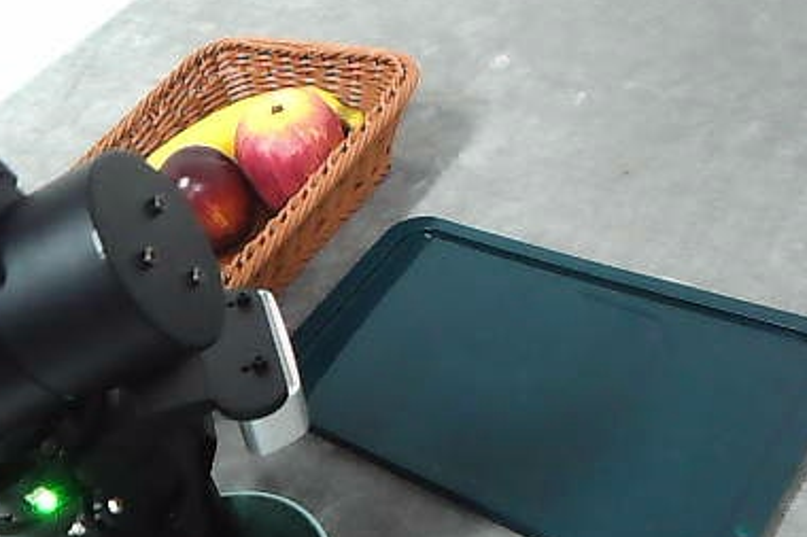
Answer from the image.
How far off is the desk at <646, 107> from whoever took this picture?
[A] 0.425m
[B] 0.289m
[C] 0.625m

[C]

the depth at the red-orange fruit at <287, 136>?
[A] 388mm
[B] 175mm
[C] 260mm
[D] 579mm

[D]

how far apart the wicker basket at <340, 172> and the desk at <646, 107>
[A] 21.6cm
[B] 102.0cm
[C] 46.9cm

[A]

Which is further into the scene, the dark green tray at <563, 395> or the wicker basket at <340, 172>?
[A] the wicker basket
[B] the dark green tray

[A]

